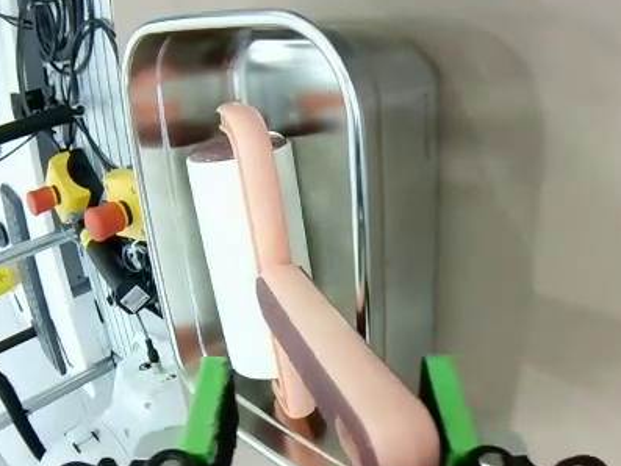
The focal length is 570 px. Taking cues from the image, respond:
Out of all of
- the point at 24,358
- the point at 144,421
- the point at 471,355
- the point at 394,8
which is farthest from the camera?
the point at 24,358

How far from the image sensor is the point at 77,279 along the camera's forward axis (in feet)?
3.083

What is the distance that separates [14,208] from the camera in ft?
3.243

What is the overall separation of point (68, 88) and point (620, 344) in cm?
76.2

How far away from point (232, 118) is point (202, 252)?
8.7 cm

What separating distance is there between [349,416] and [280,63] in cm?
15.5

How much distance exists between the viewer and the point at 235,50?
0.235 metres

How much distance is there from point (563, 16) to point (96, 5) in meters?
0.629

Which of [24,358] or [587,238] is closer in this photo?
[587,238]

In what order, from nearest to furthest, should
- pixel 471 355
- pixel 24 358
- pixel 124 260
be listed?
pixel 471 355
pixel 124 260
pixel 24 358

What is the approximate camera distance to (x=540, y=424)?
200 millimetres

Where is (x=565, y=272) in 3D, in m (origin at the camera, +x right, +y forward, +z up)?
(0.084, 0.174, -0.013)

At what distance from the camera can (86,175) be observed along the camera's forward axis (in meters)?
0.776

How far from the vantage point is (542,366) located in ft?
0.631

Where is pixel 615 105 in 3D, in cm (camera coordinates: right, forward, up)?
(8.7, 14.4, 3.7)

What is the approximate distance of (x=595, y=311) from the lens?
0.558ft

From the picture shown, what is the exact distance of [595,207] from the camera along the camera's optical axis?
159 mm

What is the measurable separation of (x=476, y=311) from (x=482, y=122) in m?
0.072

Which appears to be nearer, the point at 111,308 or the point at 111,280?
the point at 111,280

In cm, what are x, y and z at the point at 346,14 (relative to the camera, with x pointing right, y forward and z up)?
(1.3, 20.3, 8.2)

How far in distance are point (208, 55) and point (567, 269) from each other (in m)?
0.166

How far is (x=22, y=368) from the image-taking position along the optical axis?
1.499 meters
